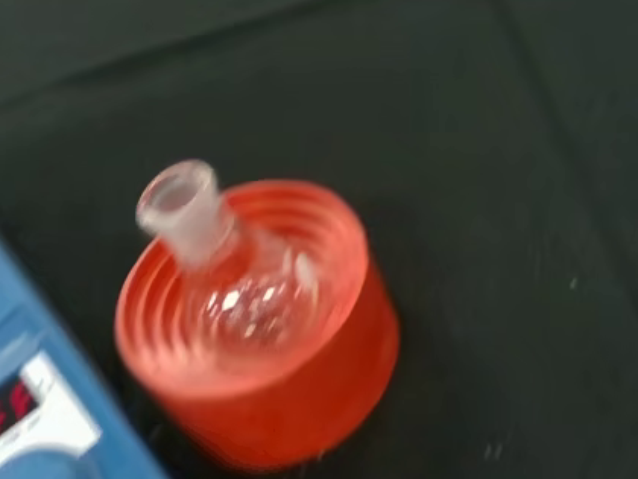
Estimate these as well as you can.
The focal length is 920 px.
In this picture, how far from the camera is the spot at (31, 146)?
~509 mm

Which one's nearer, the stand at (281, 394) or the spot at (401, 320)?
the stand at (281, 394)

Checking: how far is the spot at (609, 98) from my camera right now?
~409 mm

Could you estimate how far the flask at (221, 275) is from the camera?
~324 mm

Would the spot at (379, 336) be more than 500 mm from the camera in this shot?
no

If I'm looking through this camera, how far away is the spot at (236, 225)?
~323 mm

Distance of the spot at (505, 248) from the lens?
~373 mm

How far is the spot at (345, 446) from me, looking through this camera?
~338 mm

